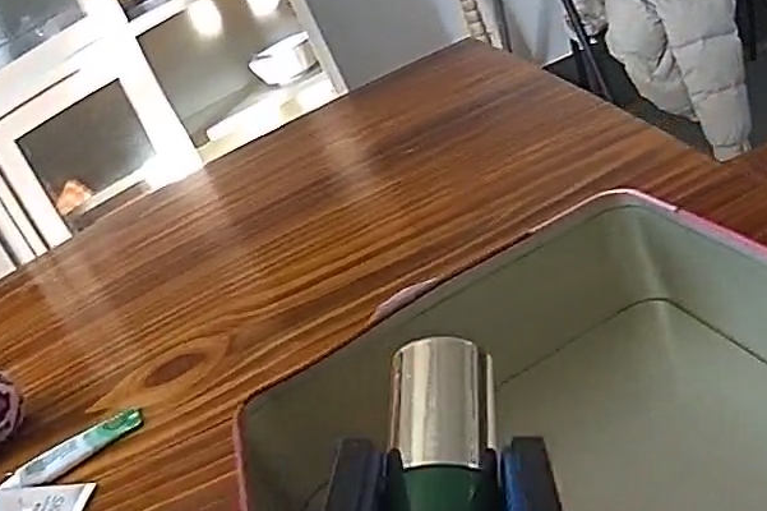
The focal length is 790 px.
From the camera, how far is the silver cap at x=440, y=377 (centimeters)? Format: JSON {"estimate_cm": 13.0}
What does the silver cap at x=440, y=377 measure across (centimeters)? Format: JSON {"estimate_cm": 1.6}
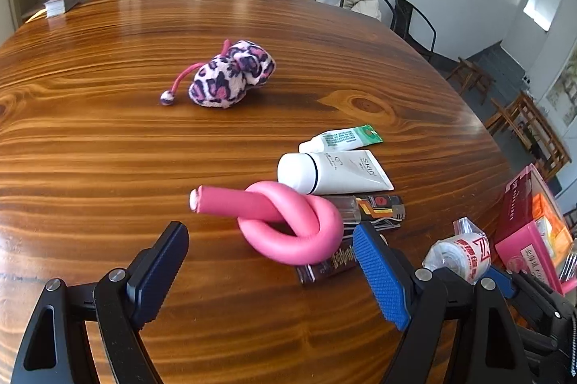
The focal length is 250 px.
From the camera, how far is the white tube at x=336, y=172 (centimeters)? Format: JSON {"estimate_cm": 16.5}
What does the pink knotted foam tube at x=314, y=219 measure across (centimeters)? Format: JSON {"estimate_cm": 4.0}
